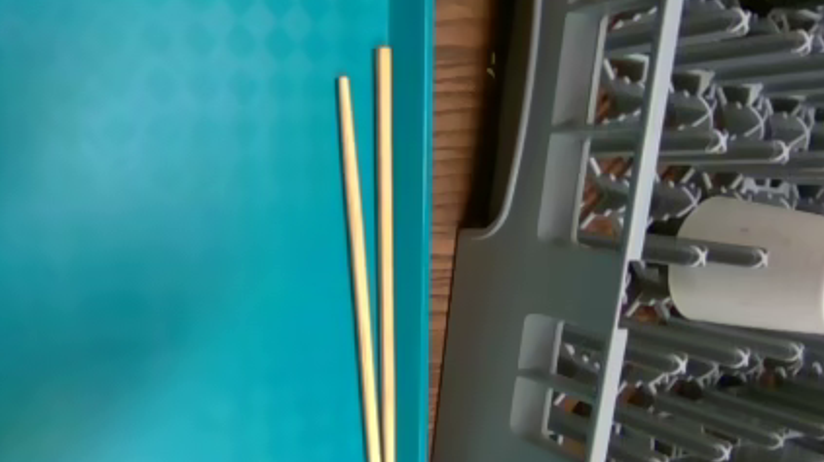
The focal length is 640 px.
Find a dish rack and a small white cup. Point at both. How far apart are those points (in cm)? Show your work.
Dish rack: pixel (692, 92), depth ≈ 37.9 cm
Small white cup: pixel (819, 293), depth ≈ 31.2 cm
Difference in the image plane ≈ 12.5 cm
Depth difference = 37.9 - 31.2 = 6.7 cm
Distance = √(difference in the image plane² + depth difference²) = √(12.5² + 6.7²) = 14.2 cm
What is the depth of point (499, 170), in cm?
33.0
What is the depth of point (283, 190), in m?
0.289
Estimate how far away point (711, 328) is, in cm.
39.4
